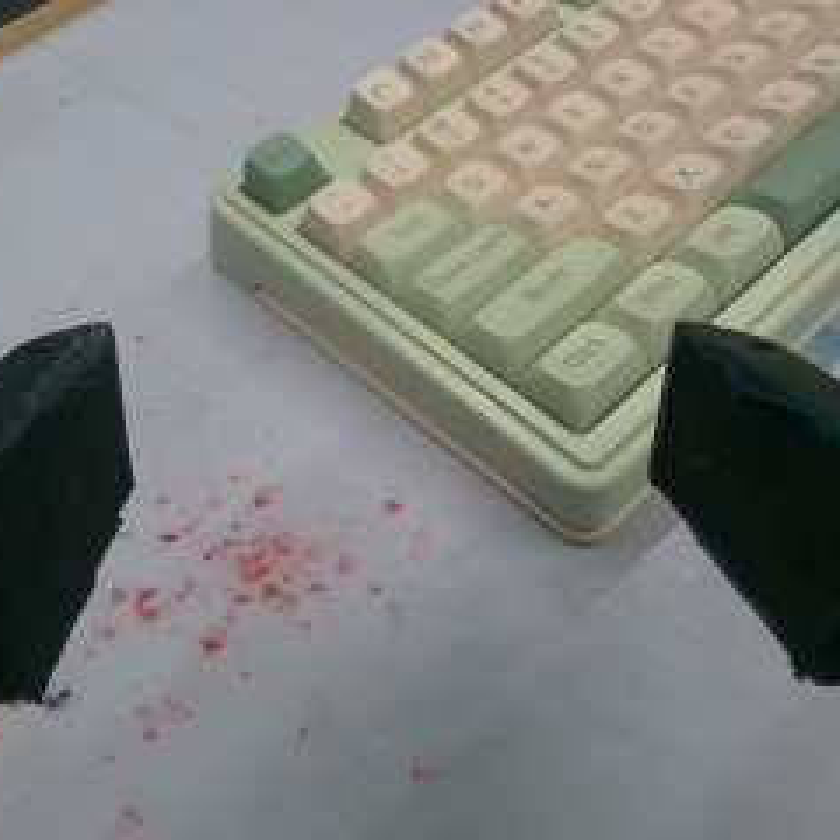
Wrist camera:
Say the depth of the Ctrl key at (582, 376). [mm] No need to be exact. 152
What's the actual width across the Ctrl key at (582, 376) (mm)? No need to be exact. 22
Find the distance between the keyboard at (617, 166) and the camera. [mm] No need to be exact. 186
